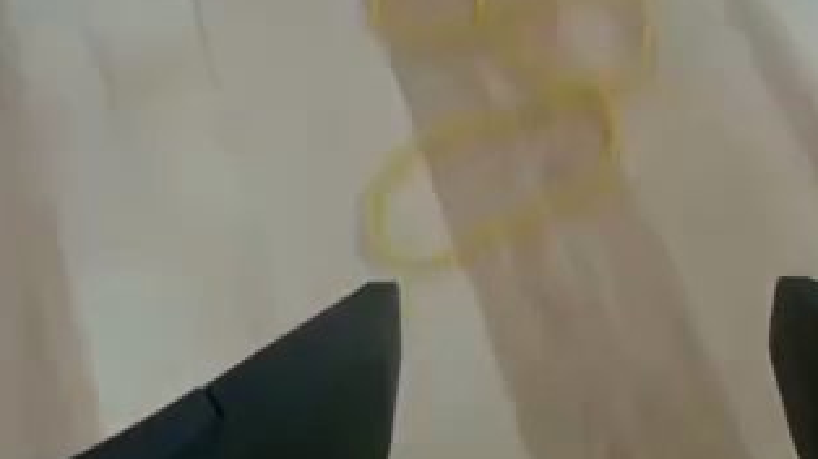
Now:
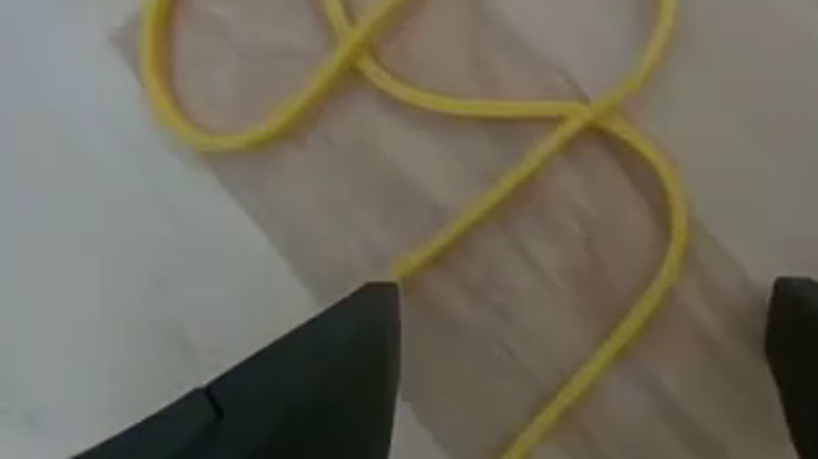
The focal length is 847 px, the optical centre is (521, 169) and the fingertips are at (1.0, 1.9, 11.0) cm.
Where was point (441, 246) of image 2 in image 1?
[491, 130]
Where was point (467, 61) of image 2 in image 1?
[536, 55]
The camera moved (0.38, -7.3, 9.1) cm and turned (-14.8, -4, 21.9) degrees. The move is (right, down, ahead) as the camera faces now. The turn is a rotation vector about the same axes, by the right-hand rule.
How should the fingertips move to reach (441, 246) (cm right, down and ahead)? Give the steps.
In image 1: (491, 130)
Lens distortion: small
With the camera's turn undone = (491, 130) rotated by (14.8, 4, -21.9) degrees = (493, -88)
Disparity in y = -88 − 246 = -334 px
Pixels from centre = -88 − 169 = -257 px
Depth = (focal length × move down − pixels from centre × move ahead) ÷ disparity = (847 × (-7.3) − (-257) × 9.1) ÷ (-334) = (-6183.1 − (-2338.7)) ÷ (-334) = -3844.4 ÷ (-334) = 11.5 cm
Right of the camera = (x − centre x) × depth ÷ focal length = (441 − 521) × 11.5 ÷ 847 = -1.1 cm
Down from the camera = (y − centre y) × depth ÷ focal length = (246 − 169) × 11.5 ÷ 847 = 1.0 cm
Offset = (right, down, depth) − fingertips = (-1.1, 1.0, 11.5) − (1.0, 1.9, 11.0) = (-2.1, -0.9, 0.5) cm
Would the fingertips close on that exact spot? maybe
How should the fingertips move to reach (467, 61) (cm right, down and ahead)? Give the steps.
In image 1: (536, 55)
Lens distortion: small
With the camera's turn undone = (536, 55) rotated by (14.8, 4, -21.9) degrees = (507, -185)
Disparity in y = -185 − 61 = -246 px
Pixels from centre = -185 − 169 = -354 px
Depth = (focal length × move down − pixels from centre × move ahead) ÷ disparity = (847 × (-7.3) − (-354) × 9.1) ÷ (-246) = (-6183.1 − (-3221.4)) ÷ (-246) = -2961.7 ÷ (-246) = 12.0 cm
Right of the camera = (x − centre x) × depth ÷ focal length = (467 − 521) × 12.0 ÷ 847 = -0.8 cm
Down from the camera = (y − centre y) × depth ÷ focal length = (61 − 169) × 12.0 ÷ 847 = -1.5 cm
Offset = (right, down, depth) − fingertips = (-0.8, -1.5, 12.0) − (1.0, 1.9, 11.0) = (-1.8, -3.4, 1.0) cm
Would the fingertips close on that exact spot? no
